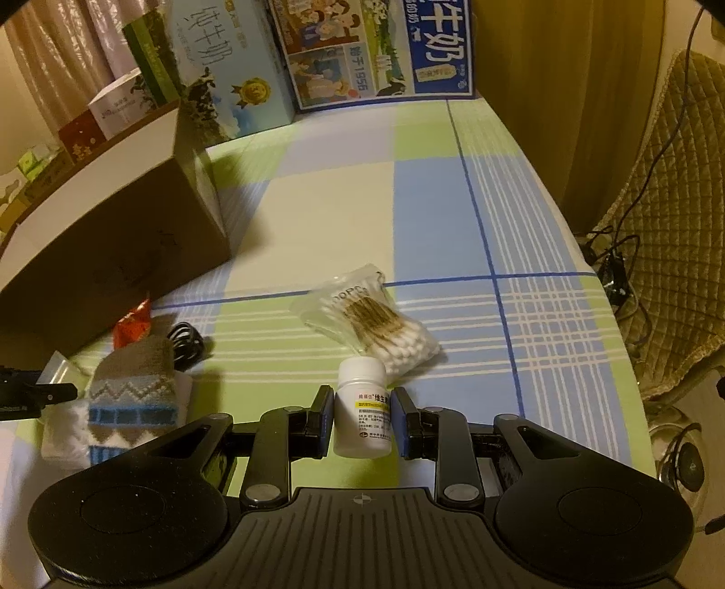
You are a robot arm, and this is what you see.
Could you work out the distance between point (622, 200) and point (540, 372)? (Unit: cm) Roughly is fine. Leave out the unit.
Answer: 66
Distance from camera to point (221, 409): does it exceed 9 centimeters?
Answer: Yes.
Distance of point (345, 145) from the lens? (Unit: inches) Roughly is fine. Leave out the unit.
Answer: 15
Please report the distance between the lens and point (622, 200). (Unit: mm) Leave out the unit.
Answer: 560
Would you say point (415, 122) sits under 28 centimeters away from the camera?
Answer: No.
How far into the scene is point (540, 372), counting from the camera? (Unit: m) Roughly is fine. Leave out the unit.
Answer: 0.19
